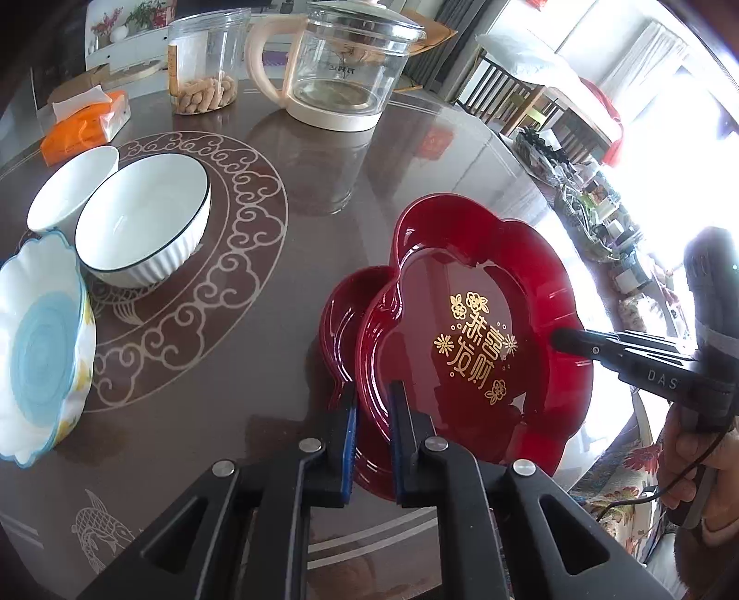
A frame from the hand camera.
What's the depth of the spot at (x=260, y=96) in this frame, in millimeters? Approximately 312 millimeters
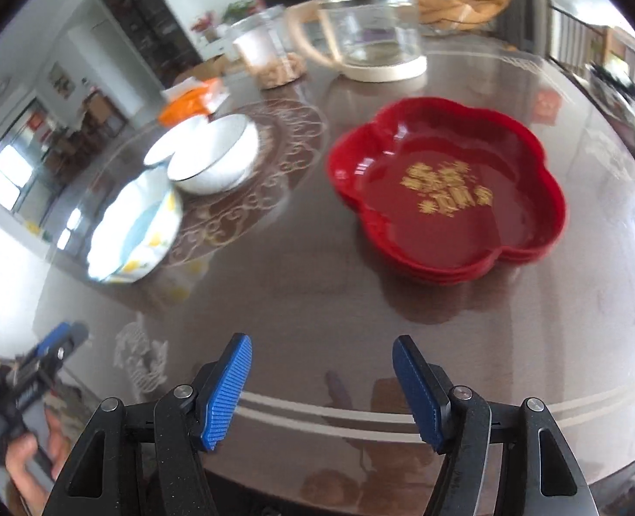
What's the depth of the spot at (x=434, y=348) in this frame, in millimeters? Approximately 160 millimeters
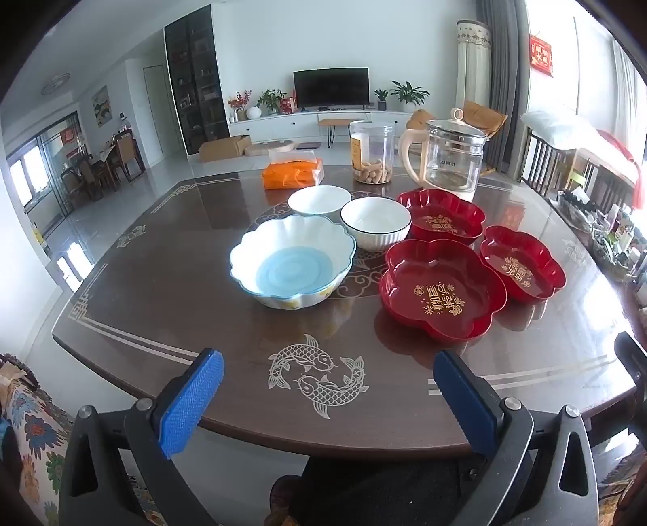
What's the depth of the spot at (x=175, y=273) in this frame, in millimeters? Approximately 399 millimeters
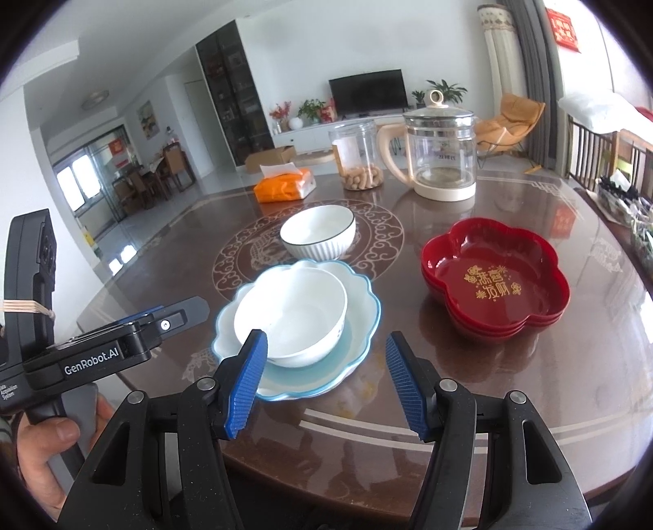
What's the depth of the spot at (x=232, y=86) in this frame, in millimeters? Approximately 2598 millimeters
